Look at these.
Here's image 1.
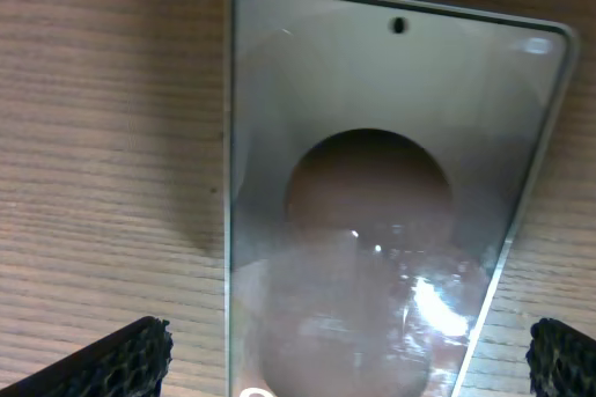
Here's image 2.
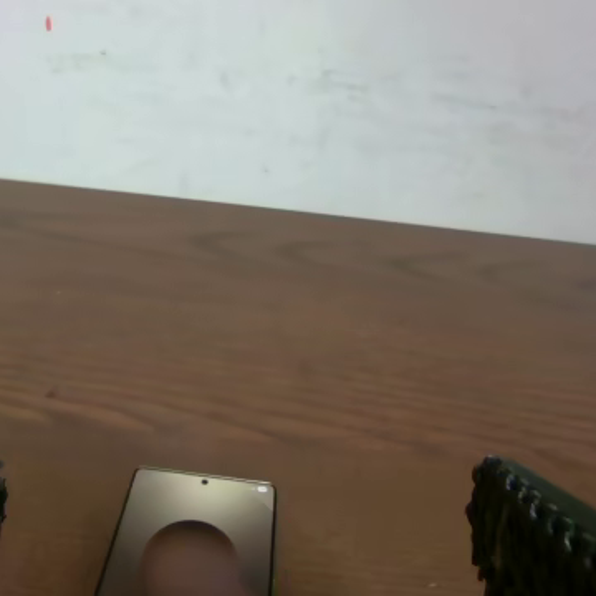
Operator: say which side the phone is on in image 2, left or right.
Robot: Left.
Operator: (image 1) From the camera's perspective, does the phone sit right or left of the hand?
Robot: Right.
